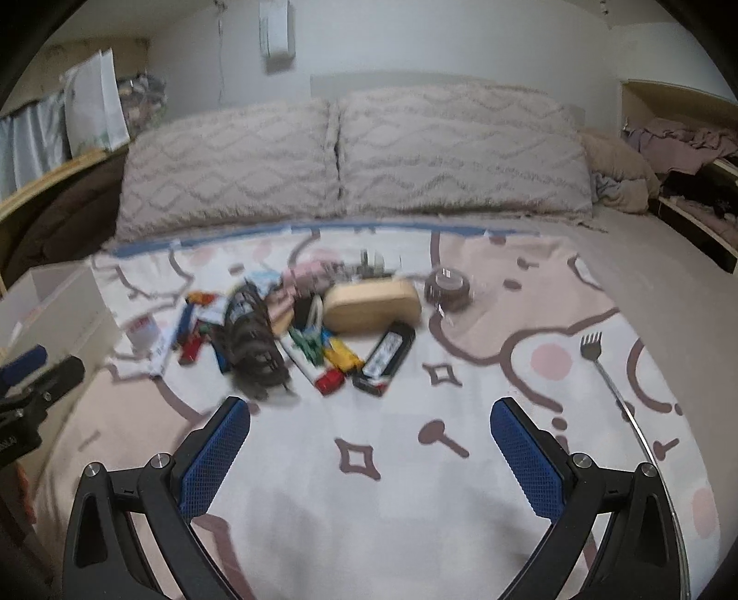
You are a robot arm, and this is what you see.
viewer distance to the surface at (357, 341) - 25.4 cm
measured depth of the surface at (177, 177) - 52.2 cm
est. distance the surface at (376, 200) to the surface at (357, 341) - 40.9 cm
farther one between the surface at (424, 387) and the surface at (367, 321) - the surface at (367, 321)
